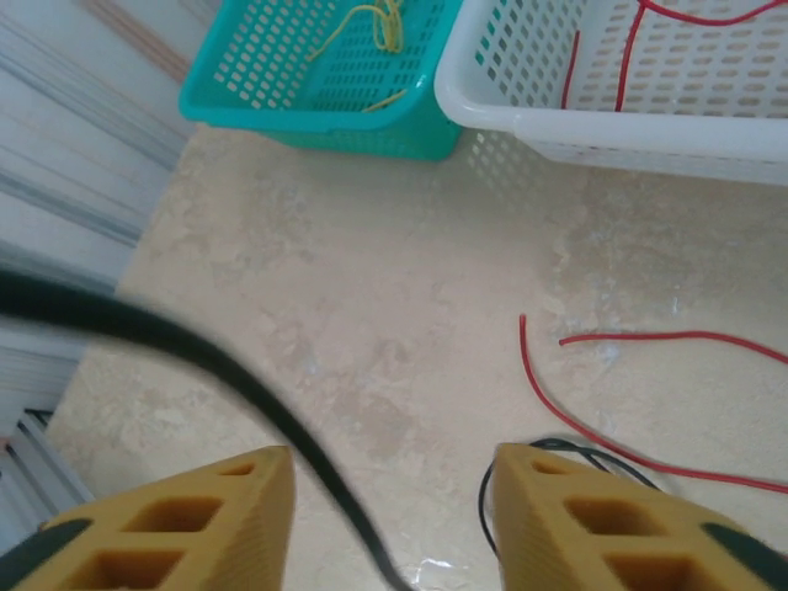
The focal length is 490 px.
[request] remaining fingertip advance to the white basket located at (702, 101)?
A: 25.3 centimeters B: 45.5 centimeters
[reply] A: 25.3 centimeters
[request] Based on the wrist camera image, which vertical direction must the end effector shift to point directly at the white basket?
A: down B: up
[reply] B: up
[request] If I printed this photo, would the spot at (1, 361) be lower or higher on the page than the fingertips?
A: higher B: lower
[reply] A: higher
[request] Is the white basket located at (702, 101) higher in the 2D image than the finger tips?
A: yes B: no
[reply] A: yes
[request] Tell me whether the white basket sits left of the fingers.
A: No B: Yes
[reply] A: No
